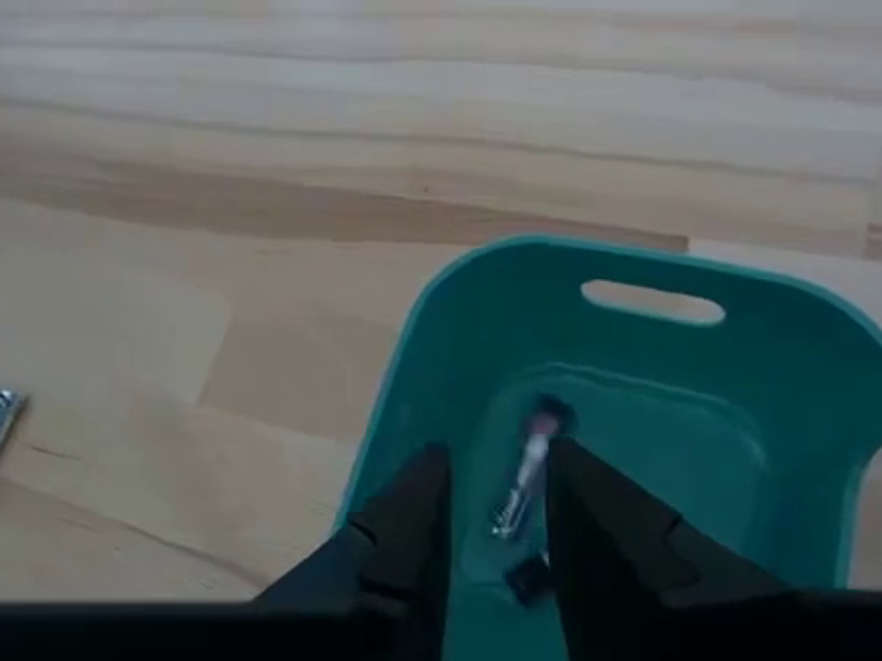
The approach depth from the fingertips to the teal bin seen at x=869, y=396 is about 2.0 centimetres.
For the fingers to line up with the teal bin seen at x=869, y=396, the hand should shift 7.9 centimetres right.
